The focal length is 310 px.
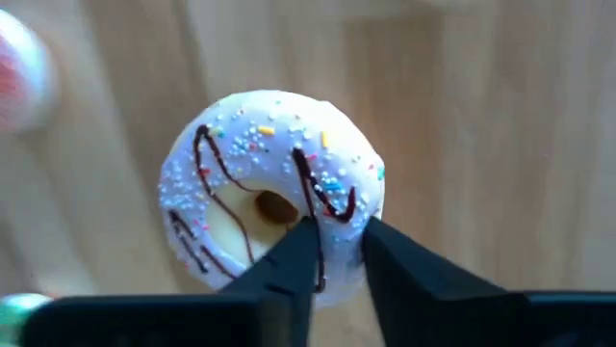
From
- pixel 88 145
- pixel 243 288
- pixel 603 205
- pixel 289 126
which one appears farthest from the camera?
pixel 88 145

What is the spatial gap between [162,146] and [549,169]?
0.497ft

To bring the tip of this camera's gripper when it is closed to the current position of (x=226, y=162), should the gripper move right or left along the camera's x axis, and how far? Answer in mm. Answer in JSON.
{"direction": "left", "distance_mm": 37}

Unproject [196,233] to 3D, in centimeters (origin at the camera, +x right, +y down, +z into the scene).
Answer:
(-3.9, 2.0, 10.6)

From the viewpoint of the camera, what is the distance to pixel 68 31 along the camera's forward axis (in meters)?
0.126

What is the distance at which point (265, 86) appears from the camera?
0.119 m

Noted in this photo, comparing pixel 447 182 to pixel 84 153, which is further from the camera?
pixel 84 153

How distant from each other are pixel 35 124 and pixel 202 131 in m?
0.108

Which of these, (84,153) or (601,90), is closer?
(601,90)

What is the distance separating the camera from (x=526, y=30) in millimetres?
98

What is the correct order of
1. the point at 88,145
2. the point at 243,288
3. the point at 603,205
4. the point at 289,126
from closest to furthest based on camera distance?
the point at 243,288 < the point at 289,126 < the point at 603,205 < the point at 88,145

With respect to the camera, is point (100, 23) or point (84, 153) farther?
point (84, 153)

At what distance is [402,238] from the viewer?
0.280 ft

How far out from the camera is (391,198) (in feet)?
0.406

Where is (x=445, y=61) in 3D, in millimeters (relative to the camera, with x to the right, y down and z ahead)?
(44, -38, 105)

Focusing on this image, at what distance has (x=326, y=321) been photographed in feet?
0.491

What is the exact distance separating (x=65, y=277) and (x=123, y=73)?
0.125 m

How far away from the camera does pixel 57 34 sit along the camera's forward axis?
12.8cm

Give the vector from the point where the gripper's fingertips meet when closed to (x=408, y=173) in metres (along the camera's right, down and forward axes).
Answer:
(0.026, -0.019, 0.010)

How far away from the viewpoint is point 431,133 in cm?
11.3

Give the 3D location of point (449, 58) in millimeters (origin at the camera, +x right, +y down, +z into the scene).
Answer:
(46, -39, 104)

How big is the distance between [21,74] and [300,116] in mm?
128

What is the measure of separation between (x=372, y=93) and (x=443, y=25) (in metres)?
0.031

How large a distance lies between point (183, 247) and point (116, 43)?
86 millimetres

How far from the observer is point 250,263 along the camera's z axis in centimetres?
11.0

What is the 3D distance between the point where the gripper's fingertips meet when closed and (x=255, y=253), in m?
0.033

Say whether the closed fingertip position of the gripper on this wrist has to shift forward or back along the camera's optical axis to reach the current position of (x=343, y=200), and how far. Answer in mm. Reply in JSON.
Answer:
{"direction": "back", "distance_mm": 17}
